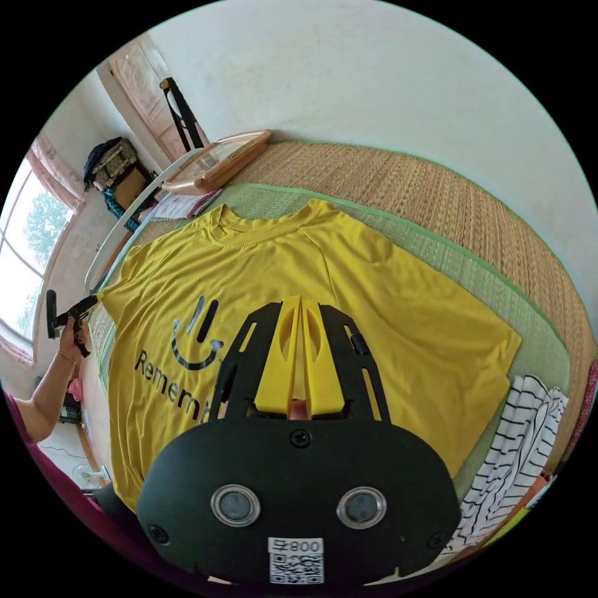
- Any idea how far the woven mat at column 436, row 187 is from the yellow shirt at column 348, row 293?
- Approx. 326 millimeters.
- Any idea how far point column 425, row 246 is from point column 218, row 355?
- Approx. 352 millimeters.
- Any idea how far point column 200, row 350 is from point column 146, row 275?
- Approx. 310 millimeters.
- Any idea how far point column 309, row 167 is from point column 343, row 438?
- Approx. 482 millimeters.
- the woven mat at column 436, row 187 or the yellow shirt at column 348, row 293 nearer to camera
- The yellow shirt.
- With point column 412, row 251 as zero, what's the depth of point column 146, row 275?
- Approx. 122 millimeters.
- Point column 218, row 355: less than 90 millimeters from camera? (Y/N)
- N.
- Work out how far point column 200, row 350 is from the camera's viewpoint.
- Approx. 239 millimeters.
